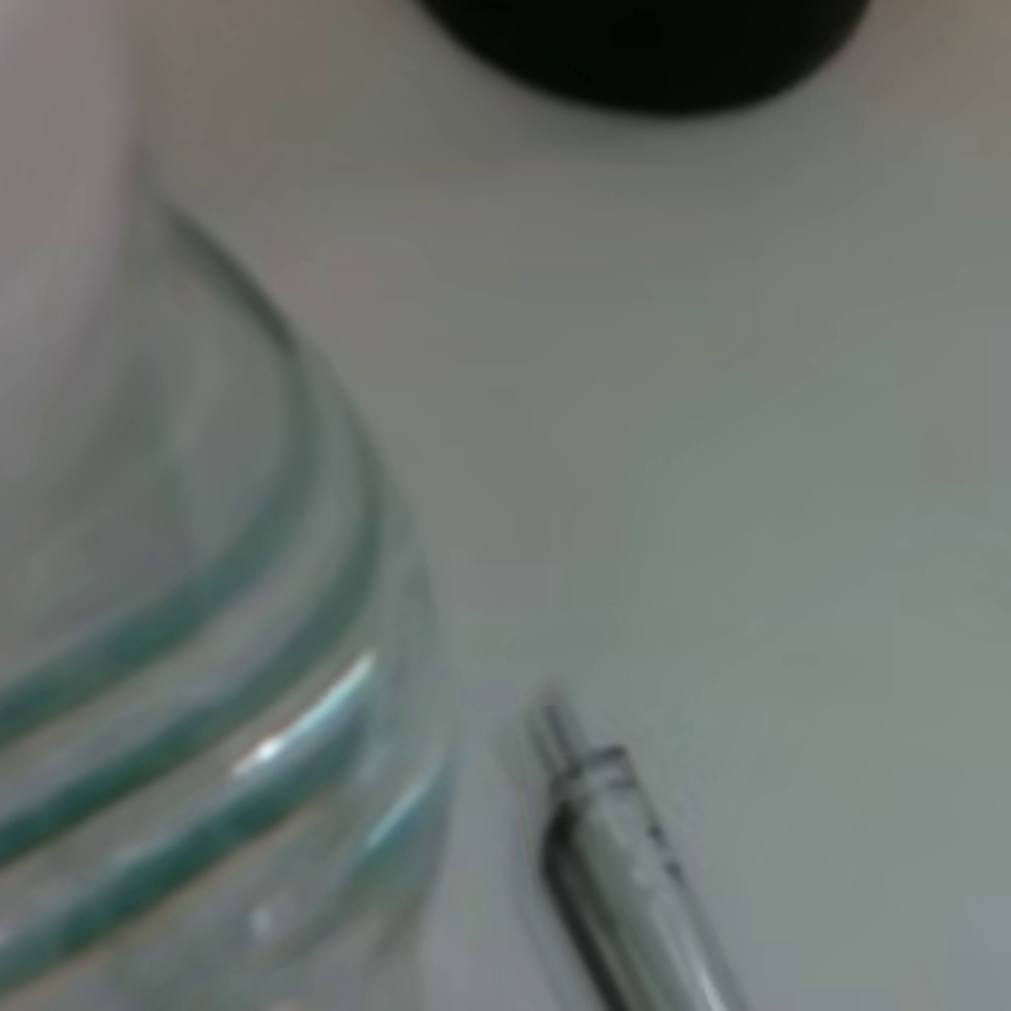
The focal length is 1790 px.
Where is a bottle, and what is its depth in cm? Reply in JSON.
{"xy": [656, 33], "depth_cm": 25.7}
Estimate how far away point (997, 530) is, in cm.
25.7
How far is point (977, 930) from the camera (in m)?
0.232
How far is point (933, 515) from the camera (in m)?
0.257
